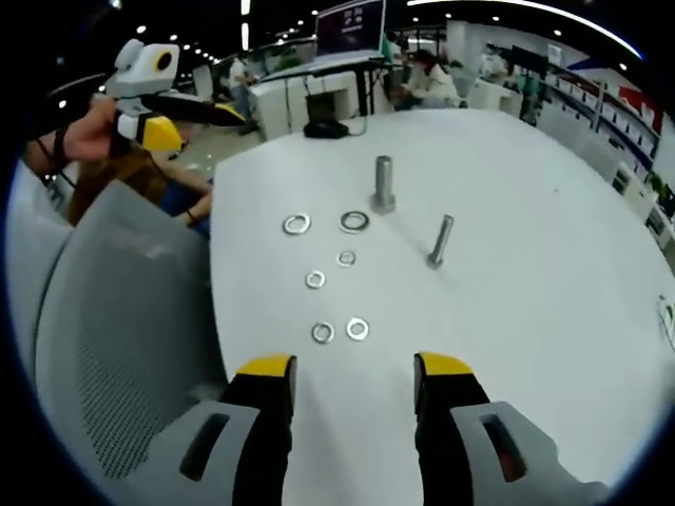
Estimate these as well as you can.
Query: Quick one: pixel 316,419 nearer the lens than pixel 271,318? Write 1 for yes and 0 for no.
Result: 1
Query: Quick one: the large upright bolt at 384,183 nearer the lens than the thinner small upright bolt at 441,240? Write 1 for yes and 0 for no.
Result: 0
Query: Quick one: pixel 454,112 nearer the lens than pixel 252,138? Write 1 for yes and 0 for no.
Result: 1
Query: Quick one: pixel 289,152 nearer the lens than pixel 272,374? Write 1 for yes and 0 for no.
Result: 0
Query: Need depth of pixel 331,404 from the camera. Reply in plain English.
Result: The distance between the lens and pixel 331,404 is 0.141 m.
